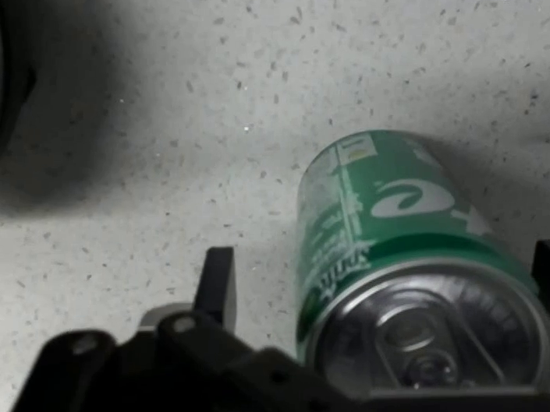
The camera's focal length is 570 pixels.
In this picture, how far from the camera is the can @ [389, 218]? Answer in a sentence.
It's about 136 mm away.
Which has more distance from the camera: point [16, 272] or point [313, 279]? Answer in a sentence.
I'd go with point [16, 272].
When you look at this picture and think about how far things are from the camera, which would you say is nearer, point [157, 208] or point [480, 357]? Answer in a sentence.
That's point [480, 357].
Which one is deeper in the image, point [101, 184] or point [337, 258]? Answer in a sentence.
Point [101, 184] is deeper.
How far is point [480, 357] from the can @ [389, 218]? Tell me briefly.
Somewhere around 37 mm.
